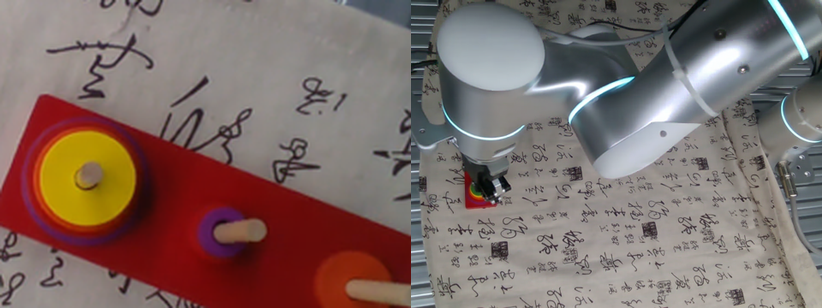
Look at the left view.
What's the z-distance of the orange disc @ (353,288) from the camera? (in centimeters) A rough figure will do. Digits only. 34
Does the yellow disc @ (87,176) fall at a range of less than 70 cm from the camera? yep
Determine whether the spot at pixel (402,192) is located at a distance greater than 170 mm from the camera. yep
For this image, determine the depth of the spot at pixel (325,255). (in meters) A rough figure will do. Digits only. 0.36
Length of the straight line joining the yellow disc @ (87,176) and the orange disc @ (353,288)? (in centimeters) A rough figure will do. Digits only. 12
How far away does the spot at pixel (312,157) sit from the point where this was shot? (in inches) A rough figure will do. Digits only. 15
